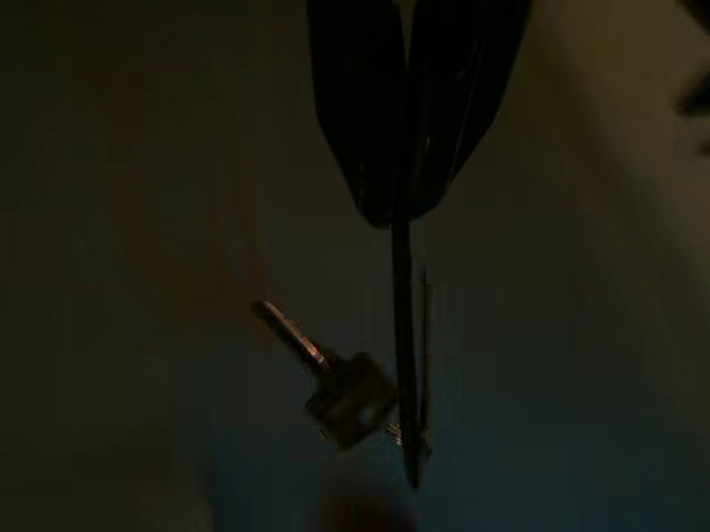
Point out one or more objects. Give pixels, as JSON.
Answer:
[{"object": "strap", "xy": [406, 331]}, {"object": "key", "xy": [333, 381]}]

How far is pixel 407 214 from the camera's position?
92mm

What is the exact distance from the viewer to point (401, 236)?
106mm

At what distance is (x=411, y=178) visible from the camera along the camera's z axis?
0.082 metres
